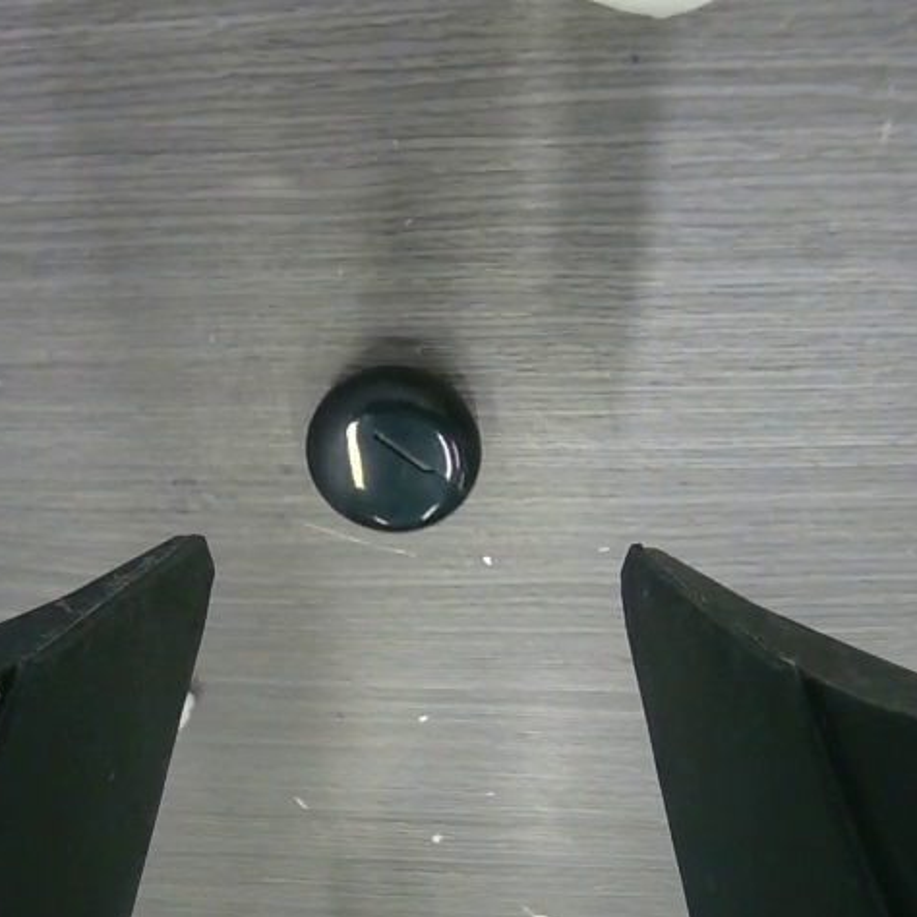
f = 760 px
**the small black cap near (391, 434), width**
Roughly 4.7 cm

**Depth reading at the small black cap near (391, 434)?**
Roughly 20.2 cm

